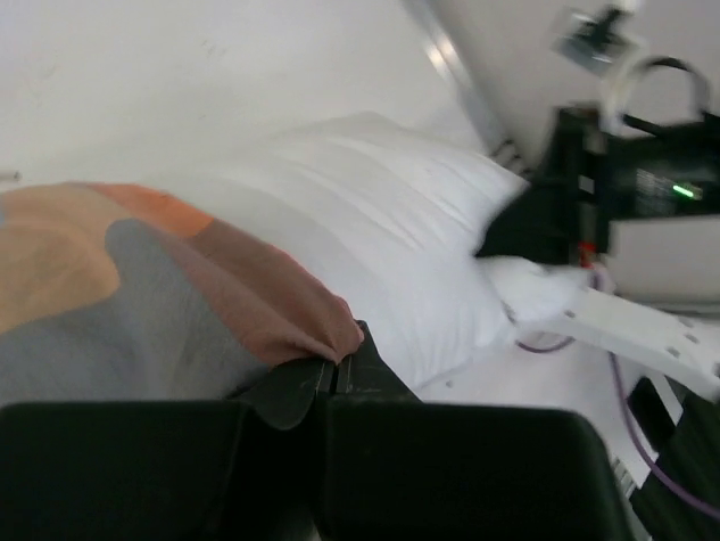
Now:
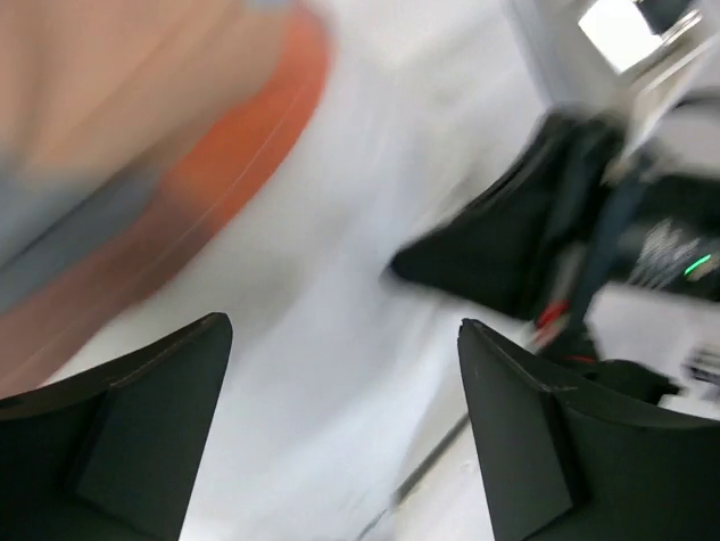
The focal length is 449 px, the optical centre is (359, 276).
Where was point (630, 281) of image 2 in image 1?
moved
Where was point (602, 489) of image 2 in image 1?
on the gripper
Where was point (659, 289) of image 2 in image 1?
moved
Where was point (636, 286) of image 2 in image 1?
moved
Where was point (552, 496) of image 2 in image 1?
on the gripper
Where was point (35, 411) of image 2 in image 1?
on the gripper
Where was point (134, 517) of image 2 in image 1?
on the gripper
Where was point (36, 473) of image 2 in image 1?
on the gripper
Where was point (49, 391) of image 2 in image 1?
on the gripper
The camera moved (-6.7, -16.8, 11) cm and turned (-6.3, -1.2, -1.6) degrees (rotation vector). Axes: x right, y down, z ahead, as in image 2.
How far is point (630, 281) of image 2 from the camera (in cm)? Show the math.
In image 1: it moved, so can't triangulate
Depth: about 20.8 cm
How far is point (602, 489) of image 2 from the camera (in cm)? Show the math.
In image 1: it moves with the camera, so can't triangulate
Depth: about 6.2 cm
